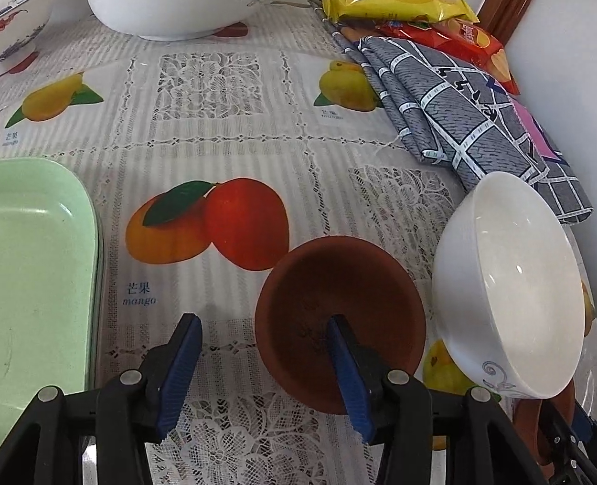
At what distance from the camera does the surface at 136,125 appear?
~15.9 cm
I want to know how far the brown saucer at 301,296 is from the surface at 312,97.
~15.9 cm
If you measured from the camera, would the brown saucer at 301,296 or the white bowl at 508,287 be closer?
the brown saucer
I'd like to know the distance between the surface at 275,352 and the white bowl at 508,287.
~16.4 cm
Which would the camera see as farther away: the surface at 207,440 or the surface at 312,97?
the surface at 312,97
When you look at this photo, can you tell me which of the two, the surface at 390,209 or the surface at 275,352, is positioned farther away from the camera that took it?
the surface at 390,209
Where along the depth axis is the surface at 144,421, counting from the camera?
~5.7 cm
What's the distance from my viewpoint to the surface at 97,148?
~14.5 cm
